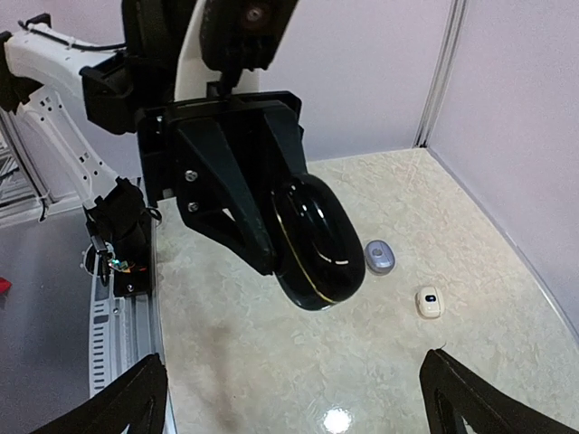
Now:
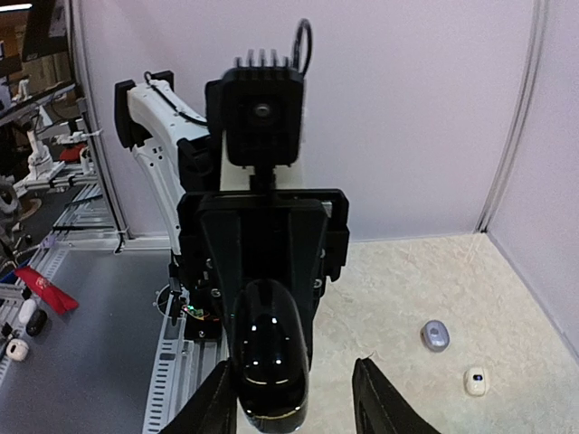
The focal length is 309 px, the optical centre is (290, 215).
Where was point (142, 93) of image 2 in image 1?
[22, 40]
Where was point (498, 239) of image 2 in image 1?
[438, 153]
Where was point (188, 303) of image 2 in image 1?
[114, 257]
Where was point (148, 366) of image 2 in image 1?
[84, 333]
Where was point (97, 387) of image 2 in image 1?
[40, 367]
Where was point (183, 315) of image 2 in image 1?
[111, 271]
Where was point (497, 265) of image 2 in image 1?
[439, 179]
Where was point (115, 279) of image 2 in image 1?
[42, 249]
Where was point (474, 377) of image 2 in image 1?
[427, 298]
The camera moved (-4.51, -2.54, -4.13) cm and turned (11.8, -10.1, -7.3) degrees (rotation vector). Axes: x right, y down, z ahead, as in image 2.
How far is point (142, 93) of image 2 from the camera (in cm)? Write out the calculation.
Match in image 1: (22, 40)
Lens distortion: too large to triangulate
Depth by eye ≈ 36.7 cm
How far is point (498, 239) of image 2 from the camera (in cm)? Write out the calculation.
Match in image 1: (438, 153)
Lens distortion: too large to triangulate
Depth by eye ≈ 76.5 cm
